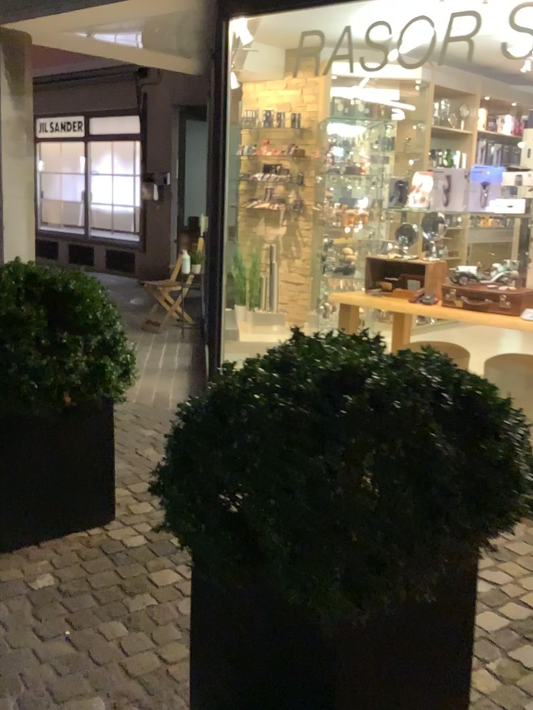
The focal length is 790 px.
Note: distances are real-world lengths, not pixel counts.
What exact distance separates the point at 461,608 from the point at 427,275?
2811 mm

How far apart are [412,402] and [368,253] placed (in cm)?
321

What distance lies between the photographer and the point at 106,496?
3.21m

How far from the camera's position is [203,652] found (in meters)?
2.00

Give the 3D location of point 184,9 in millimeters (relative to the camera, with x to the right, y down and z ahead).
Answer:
(-477, -2008, 4548)

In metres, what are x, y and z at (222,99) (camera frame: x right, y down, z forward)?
(-0.25, -1.42, 4.38)

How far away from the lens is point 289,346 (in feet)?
5.93

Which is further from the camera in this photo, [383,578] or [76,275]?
[76,275]

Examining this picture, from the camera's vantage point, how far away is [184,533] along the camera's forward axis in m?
1.61

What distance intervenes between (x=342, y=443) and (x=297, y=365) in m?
0.28

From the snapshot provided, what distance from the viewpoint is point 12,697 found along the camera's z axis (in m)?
2.11

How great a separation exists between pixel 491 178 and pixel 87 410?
8.82ft

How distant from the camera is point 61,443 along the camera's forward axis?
2.98 meters

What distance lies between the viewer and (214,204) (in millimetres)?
4472

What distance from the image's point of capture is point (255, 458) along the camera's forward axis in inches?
61.6

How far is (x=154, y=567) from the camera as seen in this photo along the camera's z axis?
9.13ft

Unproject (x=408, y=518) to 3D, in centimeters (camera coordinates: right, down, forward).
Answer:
(27, 30, 149)

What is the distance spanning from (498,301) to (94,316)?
2219 millimetres

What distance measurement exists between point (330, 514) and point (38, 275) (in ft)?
6.16
